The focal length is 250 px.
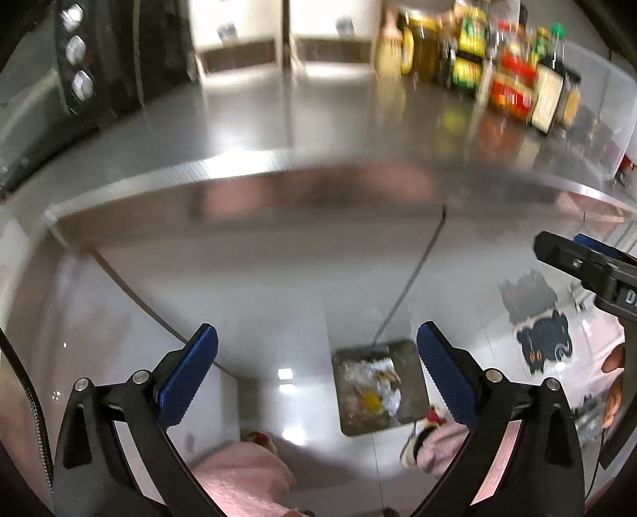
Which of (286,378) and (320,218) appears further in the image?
(286,378)

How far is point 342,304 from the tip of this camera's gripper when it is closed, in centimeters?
20.4

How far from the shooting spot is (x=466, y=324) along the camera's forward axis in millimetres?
538

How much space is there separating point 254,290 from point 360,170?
0.641 feet

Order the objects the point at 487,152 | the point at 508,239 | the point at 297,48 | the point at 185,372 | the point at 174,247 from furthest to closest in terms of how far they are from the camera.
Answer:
1. the point at 297,48
2. the point at 508,239
3. the point at 174,247
4. the point at 487,152
5. the point at 185,372

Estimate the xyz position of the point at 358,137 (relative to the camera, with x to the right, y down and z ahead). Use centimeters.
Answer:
(2.6, -7.9, 14.7)

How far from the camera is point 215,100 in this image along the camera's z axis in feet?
0.749

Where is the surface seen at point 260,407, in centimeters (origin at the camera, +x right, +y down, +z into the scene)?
(-19.9, 51.2, 70.3)

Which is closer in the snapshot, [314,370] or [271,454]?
[271,454]

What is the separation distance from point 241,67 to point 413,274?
413 mm

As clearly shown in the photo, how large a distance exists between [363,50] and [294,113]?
0.280m

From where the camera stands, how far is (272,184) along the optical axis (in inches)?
5.17

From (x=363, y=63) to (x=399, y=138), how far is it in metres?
0.315

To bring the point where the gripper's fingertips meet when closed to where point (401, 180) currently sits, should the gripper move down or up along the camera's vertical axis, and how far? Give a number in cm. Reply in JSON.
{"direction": "up", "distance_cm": 8.1}

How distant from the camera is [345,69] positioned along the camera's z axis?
1.041 ft

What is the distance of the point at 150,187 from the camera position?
118 mm

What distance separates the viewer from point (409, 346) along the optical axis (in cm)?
50.5

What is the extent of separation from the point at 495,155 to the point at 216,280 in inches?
11.79

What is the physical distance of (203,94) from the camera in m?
0.263

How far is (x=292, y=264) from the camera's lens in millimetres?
242

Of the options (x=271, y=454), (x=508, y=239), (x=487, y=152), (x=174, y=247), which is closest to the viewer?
(x=487, y=152)

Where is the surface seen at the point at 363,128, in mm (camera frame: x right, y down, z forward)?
(33, -93, 159)

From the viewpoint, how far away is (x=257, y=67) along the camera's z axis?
30.8 cm

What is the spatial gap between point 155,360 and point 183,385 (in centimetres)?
32.3

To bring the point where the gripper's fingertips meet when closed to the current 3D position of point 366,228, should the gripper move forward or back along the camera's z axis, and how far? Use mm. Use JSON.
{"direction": "forward", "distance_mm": 81}

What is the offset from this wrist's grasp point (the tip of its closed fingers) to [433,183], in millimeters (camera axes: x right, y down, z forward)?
(74, -82, 11)

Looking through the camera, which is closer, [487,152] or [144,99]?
[487,152]
